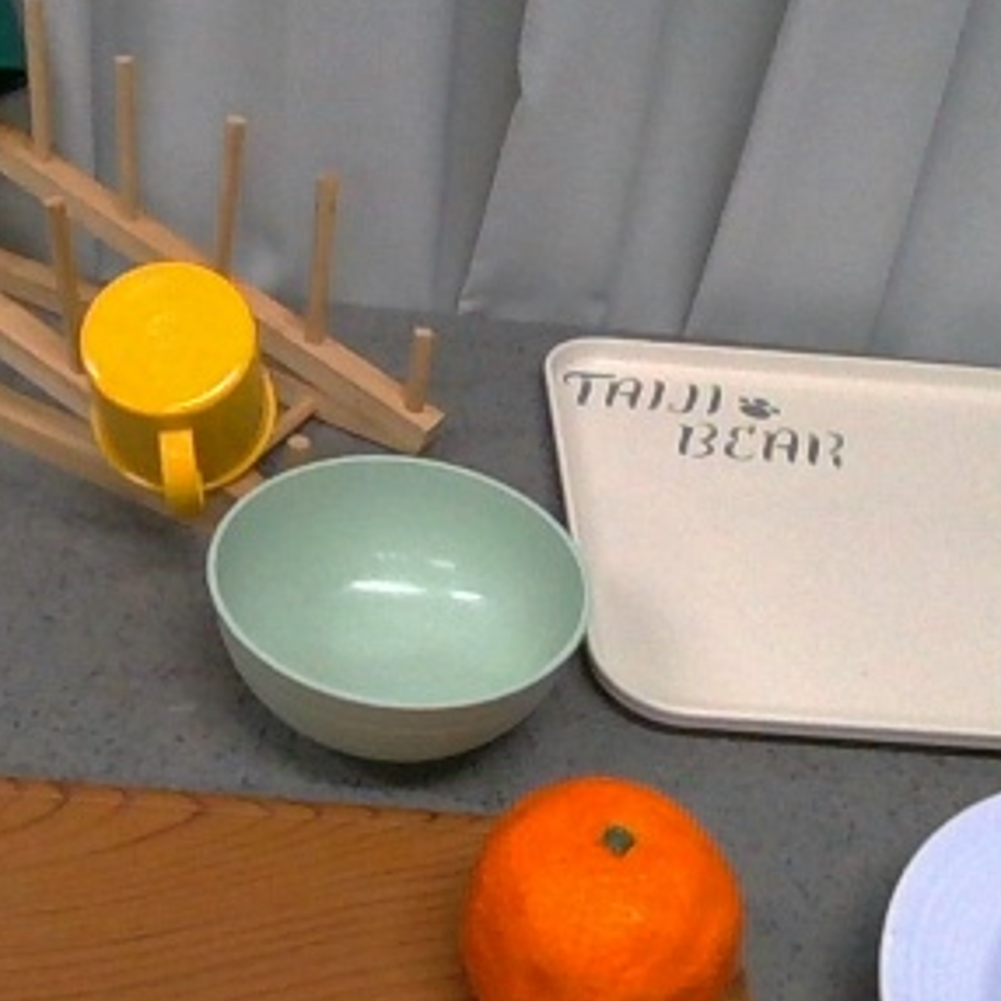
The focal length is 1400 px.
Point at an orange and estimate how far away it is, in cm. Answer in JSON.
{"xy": [596, 925], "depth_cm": 35.9}
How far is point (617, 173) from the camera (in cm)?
72.6
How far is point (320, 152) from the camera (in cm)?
73.2
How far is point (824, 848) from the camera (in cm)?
47.9
